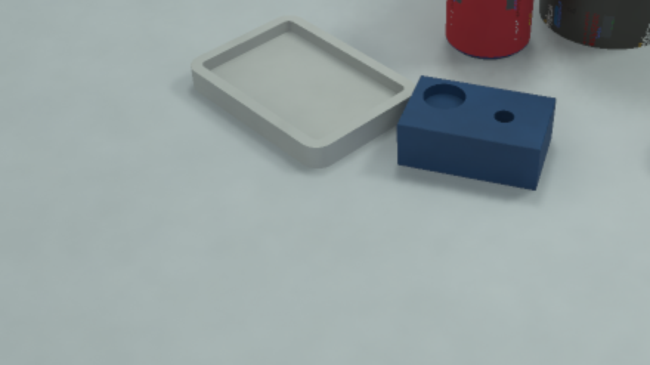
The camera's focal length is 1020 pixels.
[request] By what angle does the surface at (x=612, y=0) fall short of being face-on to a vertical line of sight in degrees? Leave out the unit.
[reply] 88
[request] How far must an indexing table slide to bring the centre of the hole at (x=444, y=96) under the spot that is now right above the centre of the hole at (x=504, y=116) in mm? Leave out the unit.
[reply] 45
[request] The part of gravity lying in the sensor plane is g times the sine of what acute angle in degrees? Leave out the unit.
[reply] 49
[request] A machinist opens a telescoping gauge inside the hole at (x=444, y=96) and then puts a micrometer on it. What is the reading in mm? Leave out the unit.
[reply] 29
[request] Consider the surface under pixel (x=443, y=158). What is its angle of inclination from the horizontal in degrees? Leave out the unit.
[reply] 90
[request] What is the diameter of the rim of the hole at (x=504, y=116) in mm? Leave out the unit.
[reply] 14
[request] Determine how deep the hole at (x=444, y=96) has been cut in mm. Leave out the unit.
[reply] 8
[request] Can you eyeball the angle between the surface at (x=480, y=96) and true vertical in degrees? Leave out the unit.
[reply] 90
